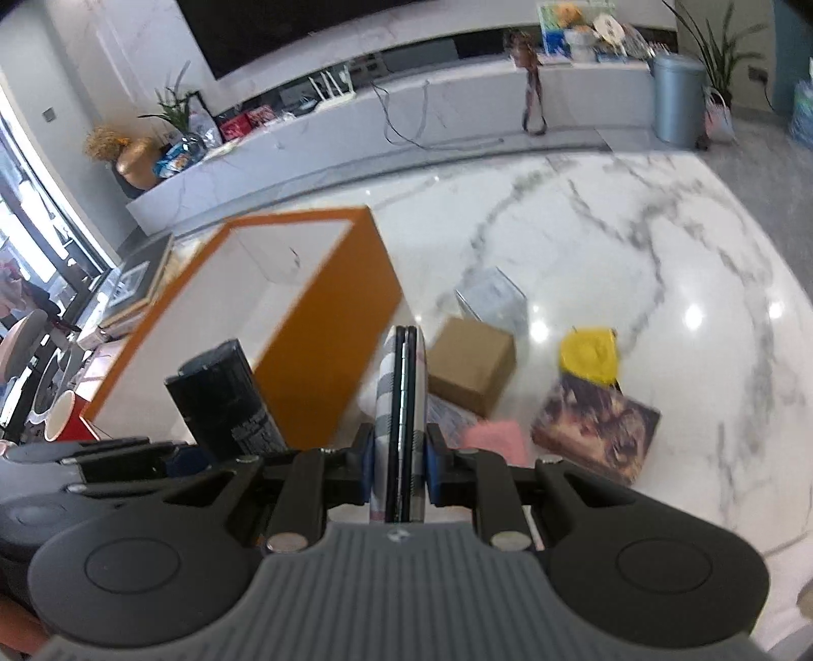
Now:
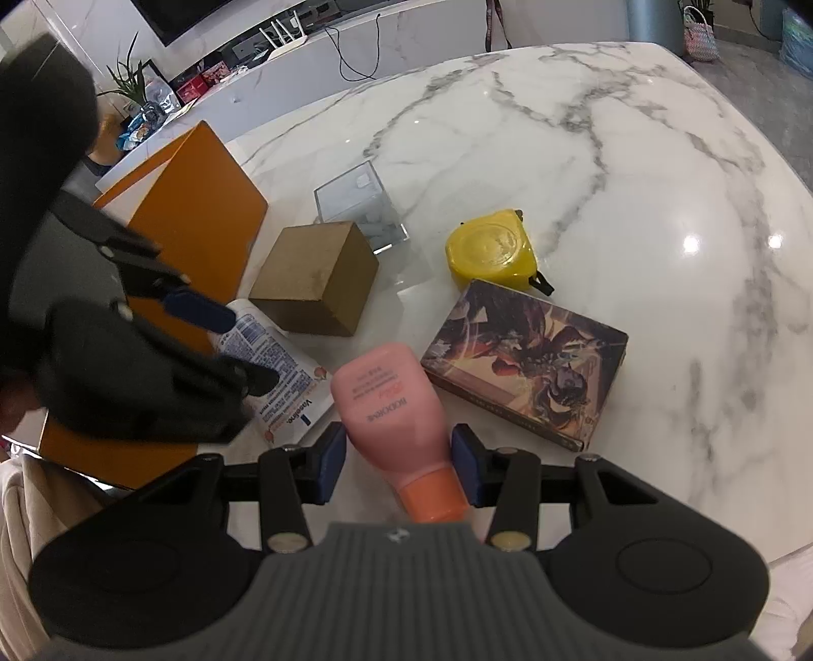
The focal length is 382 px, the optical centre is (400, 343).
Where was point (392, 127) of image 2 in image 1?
[492, 223]
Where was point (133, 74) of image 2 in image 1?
[180, 102]
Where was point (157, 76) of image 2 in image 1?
[202, 108]
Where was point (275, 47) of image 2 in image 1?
[322, 99]
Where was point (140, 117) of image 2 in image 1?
[180, 147]
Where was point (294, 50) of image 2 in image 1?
[342, 105]
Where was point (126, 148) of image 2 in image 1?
[162, 175]
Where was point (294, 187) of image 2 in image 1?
[412, 267]
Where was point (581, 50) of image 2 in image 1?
[636, 161]
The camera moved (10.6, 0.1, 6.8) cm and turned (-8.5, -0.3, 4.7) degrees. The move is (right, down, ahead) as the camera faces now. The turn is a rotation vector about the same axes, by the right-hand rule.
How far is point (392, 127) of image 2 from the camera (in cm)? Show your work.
Match in image 1: (492, 223)
Lens distortion: too large to triangulate
Estimated depth ~ 34.3 cm
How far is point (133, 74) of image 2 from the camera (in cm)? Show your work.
Match in image 1: (180, 102)
Lens distortion: too large to triangulate
Estimated depth ~ 127.1 cm
